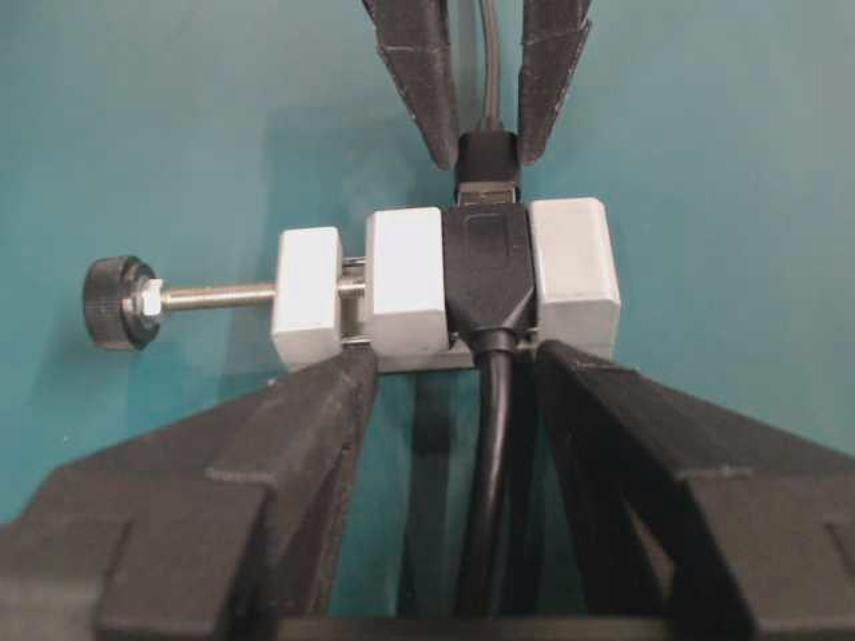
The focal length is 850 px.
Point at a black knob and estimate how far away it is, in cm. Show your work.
Pixel: (116, 326)
Opposite edges: (117, 257), (122, 349)
Size in the image = √((122 - 117)² + (349 - 257)²) = 92 px
Physical size ≈ 1.6 cm
Depth = focal length × physical size / size in the image = 850 × 1.6 / 92 = 14.8 cm
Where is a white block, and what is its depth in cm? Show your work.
Pixel: (575, 261)
Opposite edges: (537, 281), (615, 276)
Size in the image = √((615 - 537)² + (281 - 276)²) = 78 px
Physical size ≈ 1.4 cm
Depth = focal length × physical size / size in the image = 850 × 1.4 / 78 = 15.3 cm
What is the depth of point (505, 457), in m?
0.150
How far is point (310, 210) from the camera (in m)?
0.183
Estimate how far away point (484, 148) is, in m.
0.163
